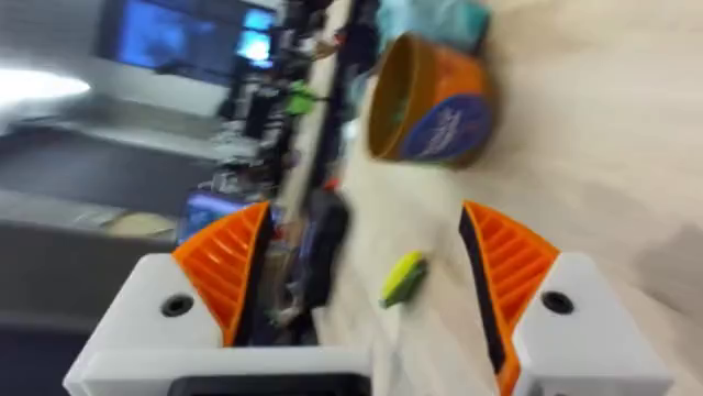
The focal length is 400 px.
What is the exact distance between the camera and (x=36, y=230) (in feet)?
10.660

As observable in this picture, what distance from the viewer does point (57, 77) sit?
175.49 inches

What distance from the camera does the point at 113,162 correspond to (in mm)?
4336

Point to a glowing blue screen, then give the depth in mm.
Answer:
(154, 32), 4337 mm

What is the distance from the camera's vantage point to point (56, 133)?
4.394m

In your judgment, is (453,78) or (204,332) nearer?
(204,332)

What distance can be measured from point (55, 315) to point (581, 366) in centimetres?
425.5

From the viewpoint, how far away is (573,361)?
95 millimetres

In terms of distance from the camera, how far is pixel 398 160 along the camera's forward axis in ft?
1.333

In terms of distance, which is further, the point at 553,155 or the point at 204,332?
the point at 553,155

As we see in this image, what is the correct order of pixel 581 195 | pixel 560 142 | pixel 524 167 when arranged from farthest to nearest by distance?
pixel 524 167 > pixel 560 142 > pixel 581 195

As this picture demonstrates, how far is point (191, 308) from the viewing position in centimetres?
11.3

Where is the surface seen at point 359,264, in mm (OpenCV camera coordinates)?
(7, 135, 751)

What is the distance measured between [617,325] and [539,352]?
0.026 metres

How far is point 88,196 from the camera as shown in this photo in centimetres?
399.0

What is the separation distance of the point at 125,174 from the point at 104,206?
453mm

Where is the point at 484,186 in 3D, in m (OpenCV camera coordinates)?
(0.128, -0.006, 0.399)

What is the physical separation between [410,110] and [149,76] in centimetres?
502.0
